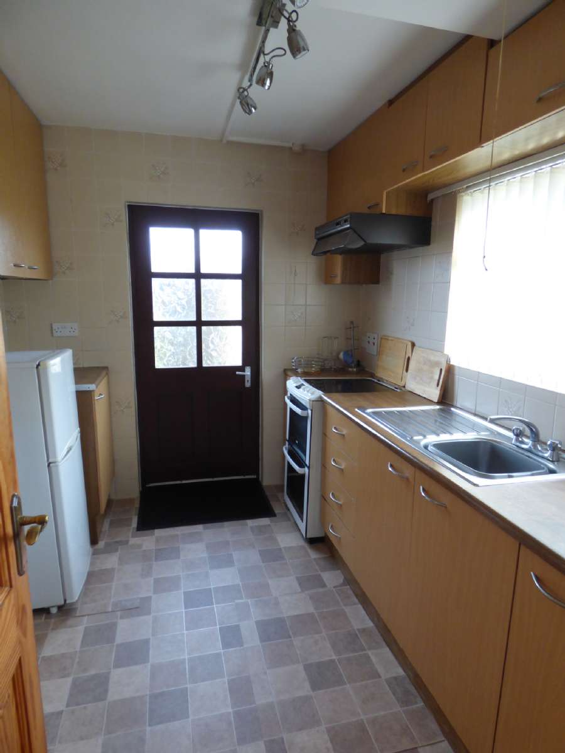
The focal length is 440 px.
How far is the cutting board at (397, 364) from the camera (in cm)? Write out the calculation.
Endpoints: (398, 337), (387, 382)
Physical size: about 29.6 cm
Size in pixels = sqrt((398 - 387)^2 + (382 - 337)^2) = 46 px
Depth = focal length * physical size / size in pixels = 440 * 29.6 / 46 = 283.1 cm
